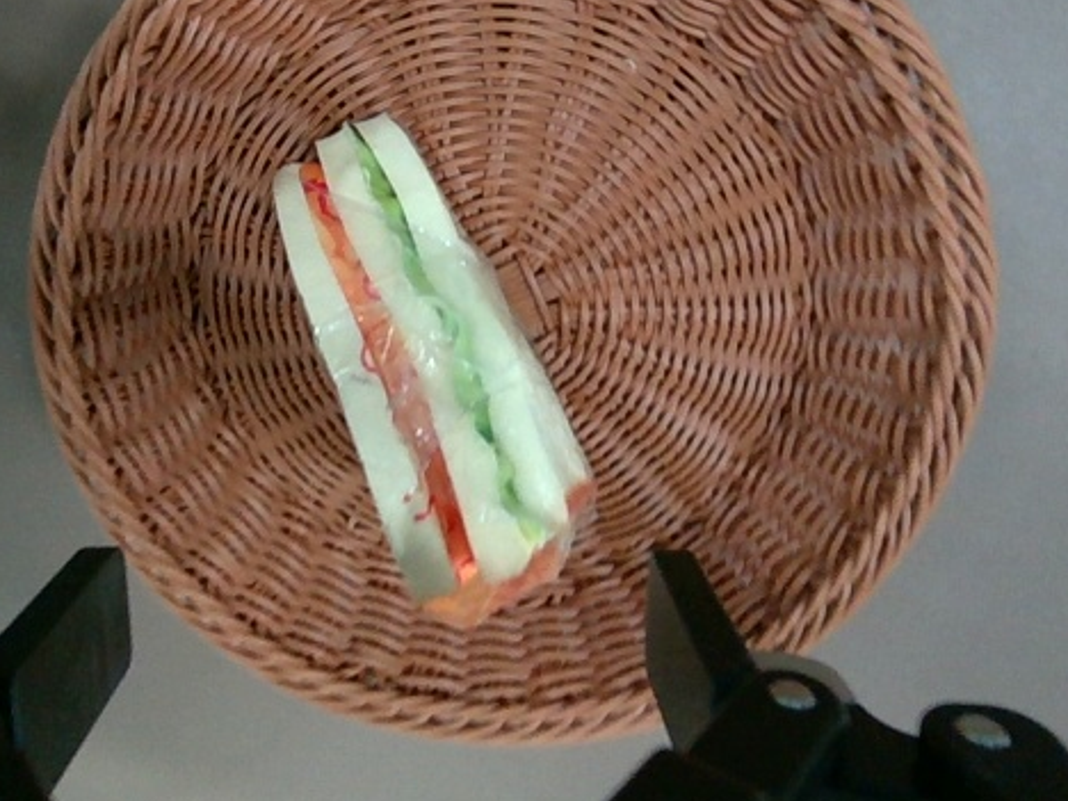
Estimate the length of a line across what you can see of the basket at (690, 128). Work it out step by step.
Physical size ~ 29.0 cm
Edge pixels: (90, 497), (934, 57)
Size in pixels = sqrt((934 - 90)**2 + (497 - 57)**2) = 952 px
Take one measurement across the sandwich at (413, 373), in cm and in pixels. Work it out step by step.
Physical size ~ 5.1 cm
Edge pixels: (342, 405), (516, 329)
Size in pixels = sqrt((516 - 342)**2 + (405 - 329)**2) = 190 px
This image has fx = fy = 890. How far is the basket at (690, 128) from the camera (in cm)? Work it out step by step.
Distance from the camera = focal length * physical size / size in pixels = 890 * 29.0 / 952 = 27.1 cm
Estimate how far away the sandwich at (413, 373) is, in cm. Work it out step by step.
Distance from the camera = focal length * physical size / size in pixels = 890 * 5.1 / 190 = 23.9 cm
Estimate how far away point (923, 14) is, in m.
0.294
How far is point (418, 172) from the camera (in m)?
0.269
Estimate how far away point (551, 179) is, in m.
0.298
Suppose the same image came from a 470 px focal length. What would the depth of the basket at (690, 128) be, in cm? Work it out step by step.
Distance from the camera = focal length * physical size / size in pixels = 470 * 29.0 / 952 = 14.3 cm
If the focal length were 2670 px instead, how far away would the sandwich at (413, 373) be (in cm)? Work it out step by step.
Distance from the camera = focal length * physical size / size in pixels = 2670 * 5.1 / 190 = 71.7 cm
